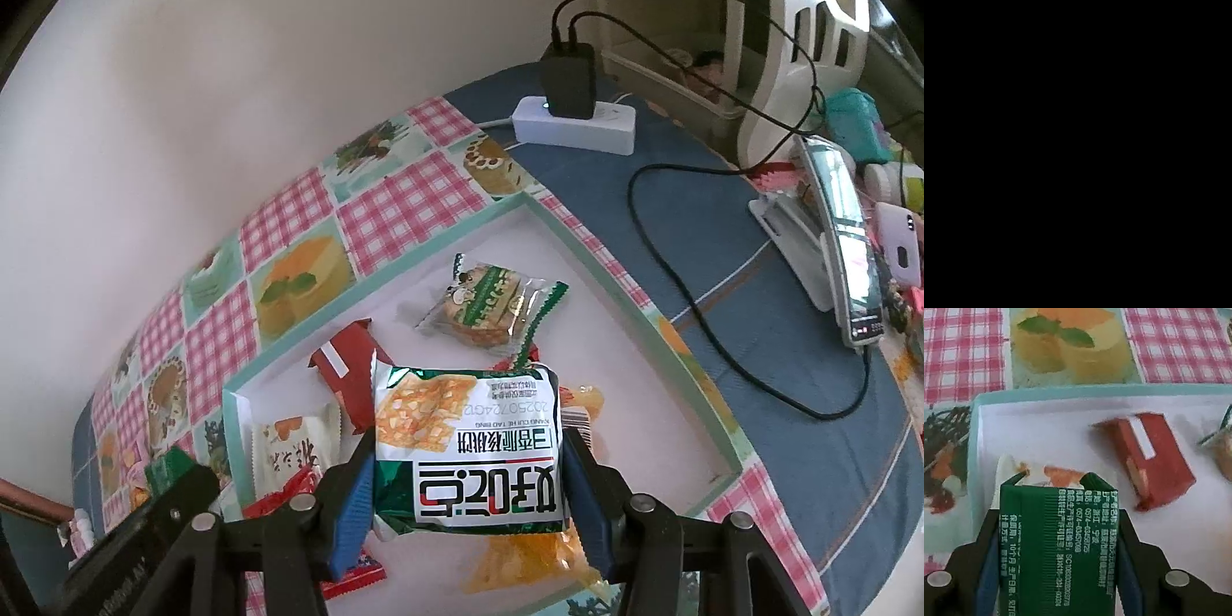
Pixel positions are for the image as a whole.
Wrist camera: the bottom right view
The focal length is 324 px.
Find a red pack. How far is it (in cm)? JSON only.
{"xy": [1152, 458], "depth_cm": 21.4}
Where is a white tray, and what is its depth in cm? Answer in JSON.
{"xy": [1082, 419], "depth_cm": 24.6}
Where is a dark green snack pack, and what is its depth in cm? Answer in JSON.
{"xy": [1059, 569], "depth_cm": 9.5}
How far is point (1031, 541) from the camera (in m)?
0.10
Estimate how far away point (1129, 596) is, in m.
0.08
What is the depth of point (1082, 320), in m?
0.29
